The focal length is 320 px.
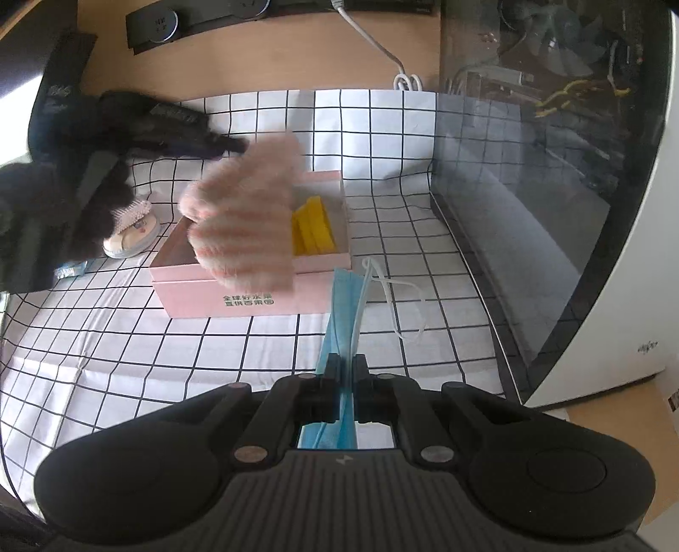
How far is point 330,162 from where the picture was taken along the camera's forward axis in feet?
1.53

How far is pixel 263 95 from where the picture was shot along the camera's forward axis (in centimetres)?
40.6

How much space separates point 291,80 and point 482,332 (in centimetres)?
43.8

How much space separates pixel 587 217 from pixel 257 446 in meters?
0.19

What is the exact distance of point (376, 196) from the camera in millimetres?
485

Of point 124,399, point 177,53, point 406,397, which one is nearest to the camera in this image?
point 406,397

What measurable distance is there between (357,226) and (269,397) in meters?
0.37

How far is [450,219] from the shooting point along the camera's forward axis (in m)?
0.38

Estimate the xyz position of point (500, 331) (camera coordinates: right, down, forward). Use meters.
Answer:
(0.133, 0.033, 0.250)

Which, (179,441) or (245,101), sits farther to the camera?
(245,101)

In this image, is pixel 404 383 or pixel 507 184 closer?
pixel 404 383

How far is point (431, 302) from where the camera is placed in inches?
12.50

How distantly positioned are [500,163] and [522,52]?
0.347 ft

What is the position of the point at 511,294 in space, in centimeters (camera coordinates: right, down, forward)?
(13.7, 0.1, 23.9)

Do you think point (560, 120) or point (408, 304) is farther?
point (408, 304)

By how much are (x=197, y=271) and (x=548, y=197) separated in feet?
0.97

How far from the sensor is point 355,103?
15.66 inches

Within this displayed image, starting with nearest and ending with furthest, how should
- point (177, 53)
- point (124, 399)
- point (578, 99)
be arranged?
point (578, 99) → point (124, 399) → point (177, 53)

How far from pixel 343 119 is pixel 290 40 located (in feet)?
0.52

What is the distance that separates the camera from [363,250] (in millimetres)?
383

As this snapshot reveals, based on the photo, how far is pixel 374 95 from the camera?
0.38 metres

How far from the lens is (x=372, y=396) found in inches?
3.61

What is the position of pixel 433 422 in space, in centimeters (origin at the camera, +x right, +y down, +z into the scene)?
(2.0, 3.0, 6.7)
